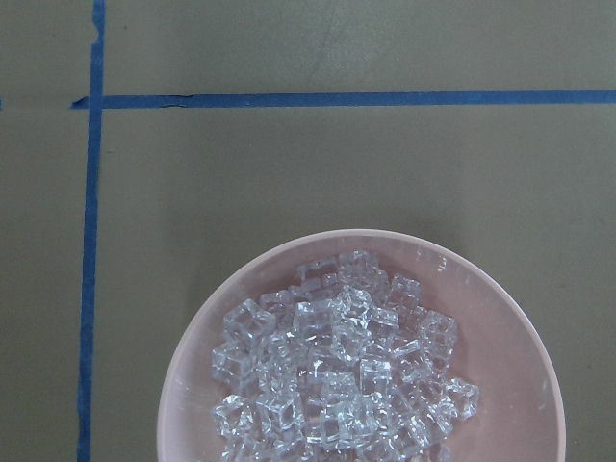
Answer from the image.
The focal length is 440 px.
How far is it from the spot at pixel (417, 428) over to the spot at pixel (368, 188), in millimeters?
about 165 millimeters

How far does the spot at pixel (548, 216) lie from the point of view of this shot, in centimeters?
about 32.7 centimeters

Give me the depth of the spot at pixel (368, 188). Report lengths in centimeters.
about 32.9 centimeters

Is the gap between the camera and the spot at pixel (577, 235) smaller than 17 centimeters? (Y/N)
N

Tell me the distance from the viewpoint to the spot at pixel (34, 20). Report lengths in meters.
about 0.340 meters

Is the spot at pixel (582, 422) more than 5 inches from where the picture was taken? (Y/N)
Y

